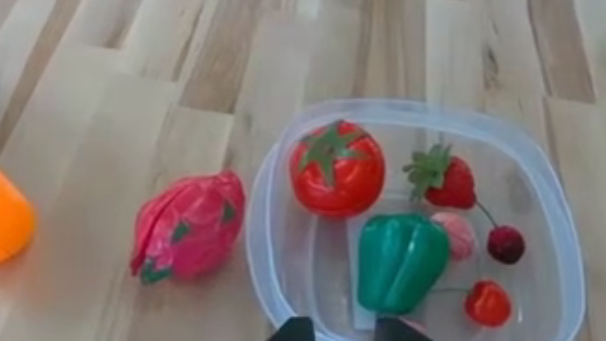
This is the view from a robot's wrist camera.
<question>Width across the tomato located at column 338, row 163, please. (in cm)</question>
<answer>Roughly 5.3 cm</answer>
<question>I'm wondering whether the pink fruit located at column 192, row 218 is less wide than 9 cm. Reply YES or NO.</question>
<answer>YES</answer>
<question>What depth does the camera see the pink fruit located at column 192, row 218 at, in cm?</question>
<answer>Roughly 31.3 cm</answer>
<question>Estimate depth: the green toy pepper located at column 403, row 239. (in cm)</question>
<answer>Roughly 31.0 cm</answer>
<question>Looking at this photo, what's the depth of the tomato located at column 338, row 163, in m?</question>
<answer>Roughly 0.331 m</answer>
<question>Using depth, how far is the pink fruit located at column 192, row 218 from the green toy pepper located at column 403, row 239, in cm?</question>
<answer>Roughly 10.9 cm</answer>
